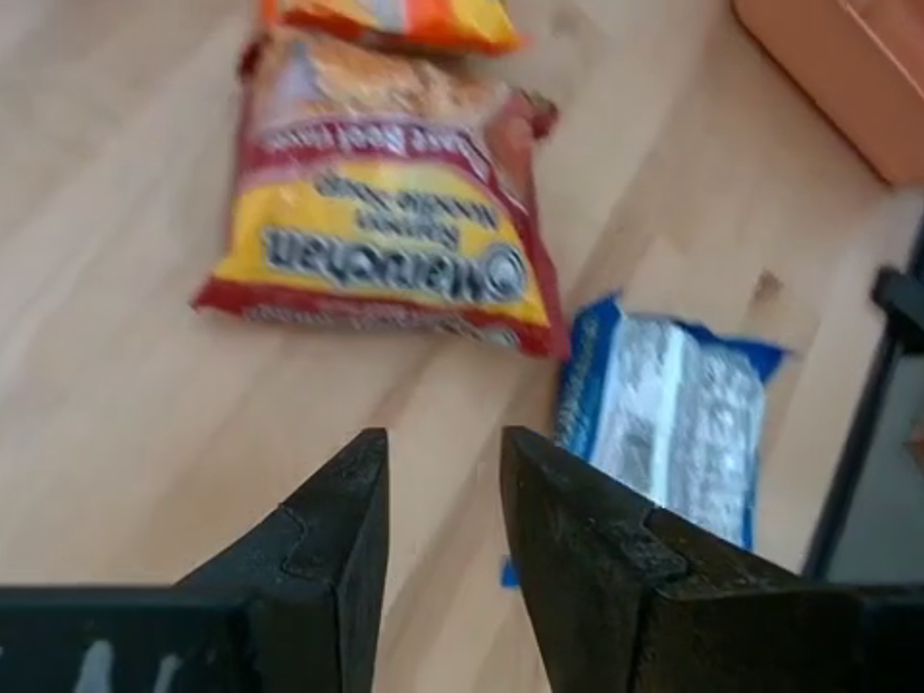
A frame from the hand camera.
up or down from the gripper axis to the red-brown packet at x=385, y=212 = up
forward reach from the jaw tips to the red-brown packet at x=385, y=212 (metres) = 0.122
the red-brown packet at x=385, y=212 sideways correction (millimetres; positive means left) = 12
